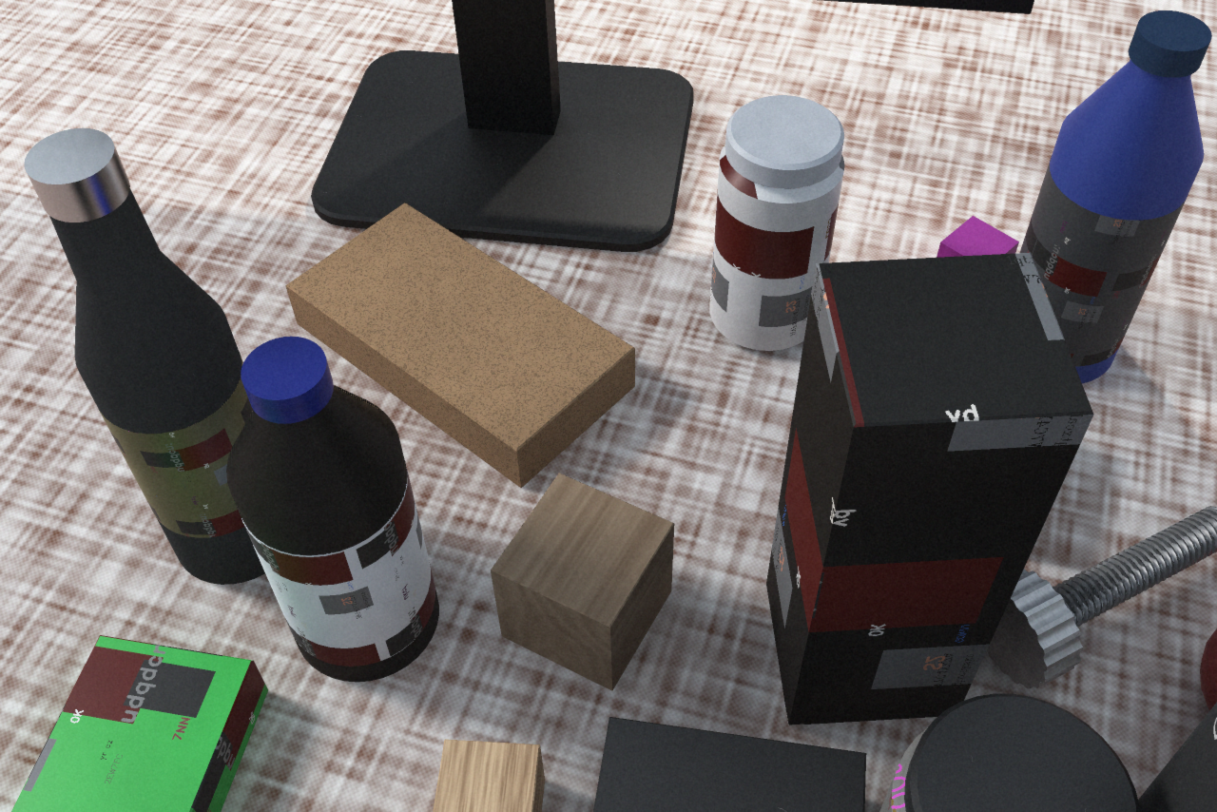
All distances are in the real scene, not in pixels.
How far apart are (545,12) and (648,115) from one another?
0.108 meters

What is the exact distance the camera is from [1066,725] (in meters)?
0.414

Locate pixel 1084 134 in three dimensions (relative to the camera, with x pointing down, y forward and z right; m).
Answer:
(-0.122, 0.555, 0.214)

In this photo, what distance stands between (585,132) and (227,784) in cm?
44.4

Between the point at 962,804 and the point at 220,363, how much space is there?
0.319m

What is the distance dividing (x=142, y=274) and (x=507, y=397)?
203mm

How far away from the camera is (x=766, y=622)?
0.564m

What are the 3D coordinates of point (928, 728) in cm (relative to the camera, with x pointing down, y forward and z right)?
(10.9, 41.6, 10.8)

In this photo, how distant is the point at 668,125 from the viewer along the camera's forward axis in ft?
2.554

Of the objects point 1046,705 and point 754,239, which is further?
point 754,239

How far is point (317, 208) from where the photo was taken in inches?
29.03

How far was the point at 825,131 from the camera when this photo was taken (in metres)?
0.583

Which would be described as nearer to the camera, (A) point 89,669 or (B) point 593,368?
(A) point 89,669

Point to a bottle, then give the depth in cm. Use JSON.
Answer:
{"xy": [1119, 188], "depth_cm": 55.0}

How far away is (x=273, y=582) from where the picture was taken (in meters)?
0.502

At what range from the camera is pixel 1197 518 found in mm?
559

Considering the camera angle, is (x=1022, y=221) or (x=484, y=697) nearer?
(x=484, y=697)

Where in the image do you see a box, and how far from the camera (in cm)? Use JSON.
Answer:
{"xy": [915, 478], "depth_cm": 39.4}

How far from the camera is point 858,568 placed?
0.434 m
